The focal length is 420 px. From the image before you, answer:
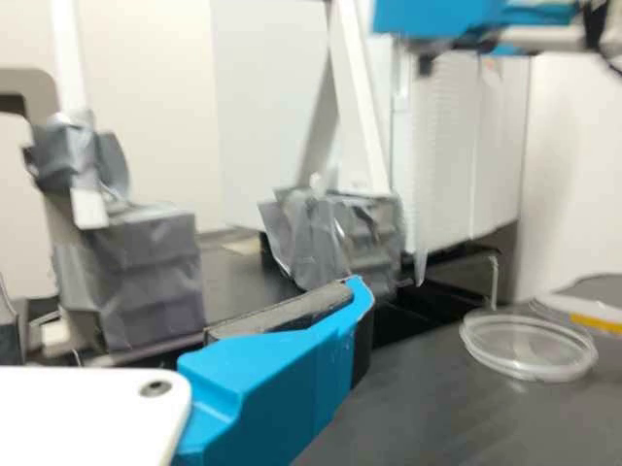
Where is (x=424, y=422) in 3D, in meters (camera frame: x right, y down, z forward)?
(0.069, 0.116, 0.262)

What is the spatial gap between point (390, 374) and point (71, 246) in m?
0.27

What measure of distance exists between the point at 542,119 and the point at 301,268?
0.48 metres

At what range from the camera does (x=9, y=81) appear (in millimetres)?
312

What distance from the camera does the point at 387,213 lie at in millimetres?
464

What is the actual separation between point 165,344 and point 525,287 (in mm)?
622

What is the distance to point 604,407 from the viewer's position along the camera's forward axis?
0.27 metres

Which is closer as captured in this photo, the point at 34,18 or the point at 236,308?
the point at 236,308

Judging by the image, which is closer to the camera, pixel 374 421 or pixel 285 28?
pixel 374 421

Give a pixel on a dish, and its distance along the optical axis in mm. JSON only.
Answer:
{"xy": [528, 344], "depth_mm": 360}

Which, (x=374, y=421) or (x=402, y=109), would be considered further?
(x=402, y=109)

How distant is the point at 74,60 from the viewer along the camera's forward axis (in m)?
0.33

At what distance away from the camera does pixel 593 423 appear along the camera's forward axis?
0.26 m

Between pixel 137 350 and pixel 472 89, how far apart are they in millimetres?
478

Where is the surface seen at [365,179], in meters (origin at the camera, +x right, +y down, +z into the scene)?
(0.059, -0.059, 0.459)

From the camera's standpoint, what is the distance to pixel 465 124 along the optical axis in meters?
0.53

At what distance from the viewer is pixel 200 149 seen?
3.660ft

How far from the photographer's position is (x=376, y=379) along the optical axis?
0.31 metres
